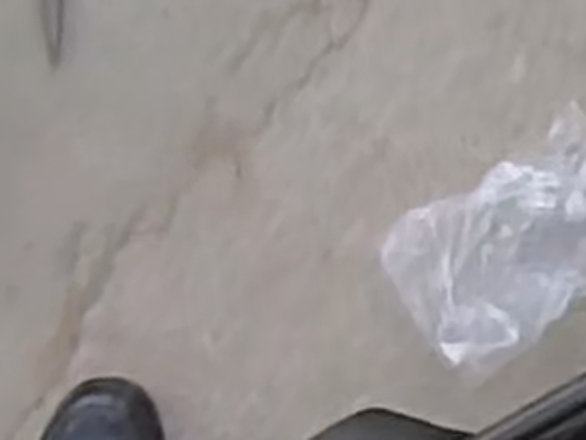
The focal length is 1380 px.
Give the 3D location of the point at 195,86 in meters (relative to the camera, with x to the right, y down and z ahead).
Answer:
(-0.072, -0.099, 1.021)

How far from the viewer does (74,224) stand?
1.028 metres

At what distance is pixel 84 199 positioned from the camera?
1029 millimetres

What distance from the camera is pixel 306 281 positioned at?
40.30 inches

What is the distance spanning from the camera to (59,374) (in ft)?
3.409

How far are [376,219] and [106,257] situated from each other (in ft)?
0.665

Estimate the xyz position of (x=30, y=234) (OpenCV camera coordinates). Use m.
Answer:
(-0.196, 0.010, 1.037)

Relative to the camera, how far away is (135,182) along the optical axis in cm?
102.7

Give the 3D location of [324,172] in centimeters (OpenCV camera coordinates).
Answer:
(2.3, -3.5, 102.0)

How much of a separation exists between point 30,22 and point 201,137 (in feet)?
0.515

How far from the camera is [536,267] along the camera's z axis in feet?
3.193

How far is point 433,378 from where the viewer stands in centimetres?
99.4

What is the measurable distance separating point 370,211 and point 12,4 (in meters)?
0.311

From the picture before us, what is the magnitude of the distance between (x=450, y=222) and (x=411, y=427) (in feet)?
1.665

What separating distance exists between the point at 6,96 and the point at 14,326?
17.2 cm

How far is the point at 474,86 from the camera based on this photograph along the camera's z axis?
3.287 feet

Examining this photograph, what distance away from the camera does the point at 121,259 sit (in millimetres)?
1029

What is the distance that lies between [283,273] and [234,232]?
0.155 ft
